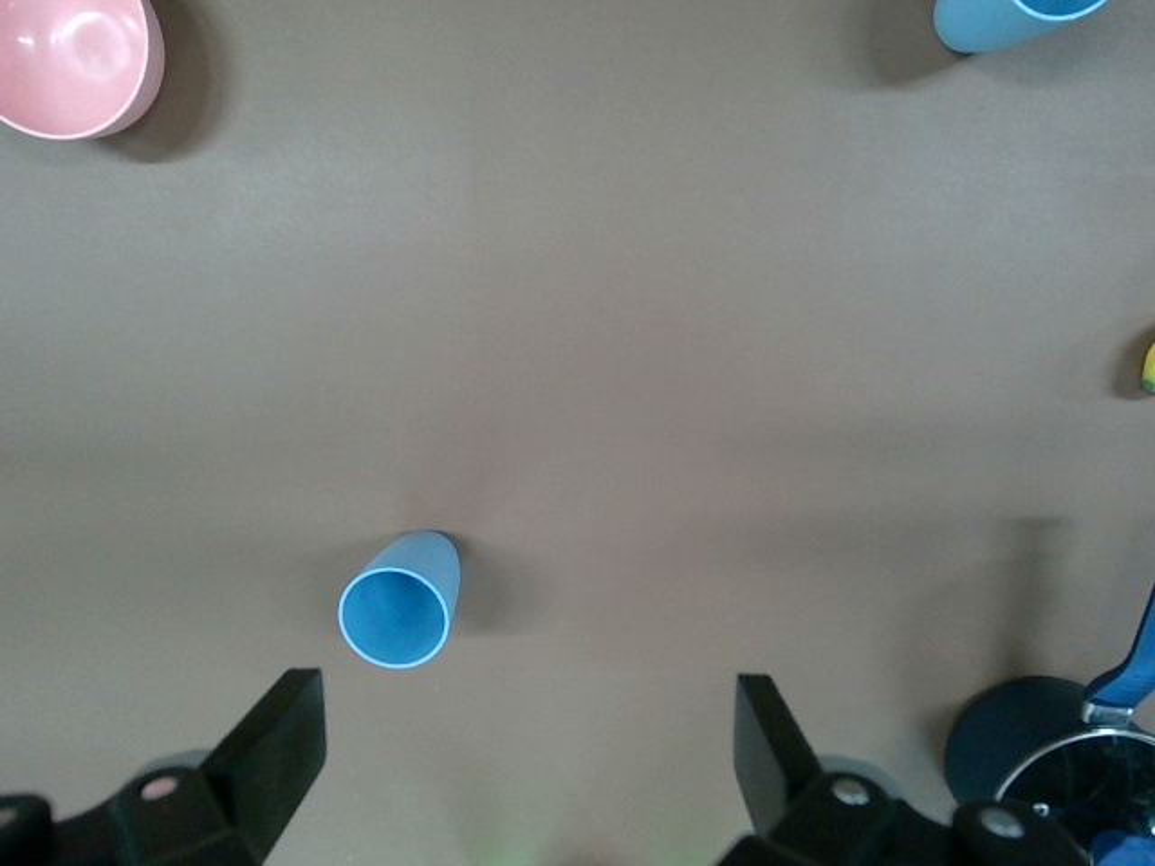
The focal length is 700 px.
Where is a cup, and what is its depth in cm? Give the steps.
Location: (394, 612)
Edges: (357, 653), (457, 554)
Span in pixels = sqrt((457 - 357)^2 + (653 - 554)^2) = 141 px
Real span: about 10.7 cm
Distance = focal length * real span / span in pixels = 700 * 10.7 / 141 = 53.1 cm
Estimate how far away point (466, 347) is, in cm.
55.1
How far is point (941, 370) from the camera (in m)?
0.551
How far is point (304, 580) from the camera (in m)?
0.598
